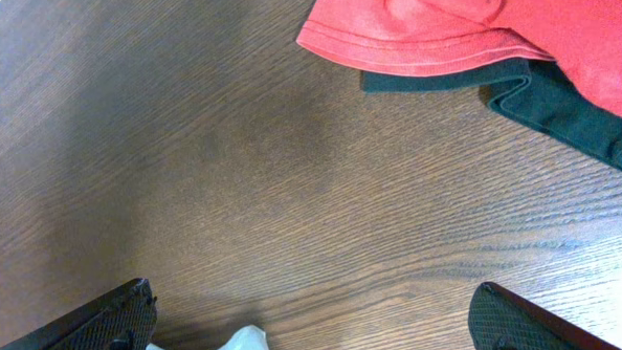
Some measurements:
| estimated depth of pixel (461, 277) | 20.9 centimeters |
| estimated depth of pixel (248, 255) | 26.6 centimeters |
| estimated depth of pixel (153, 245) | 30.4 centimeters |
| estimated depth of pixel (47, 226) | 36.2 centimeters |
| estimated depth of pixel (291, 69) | 24.6 centimeters |
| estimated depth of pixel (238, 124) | 26.5 centimeters |
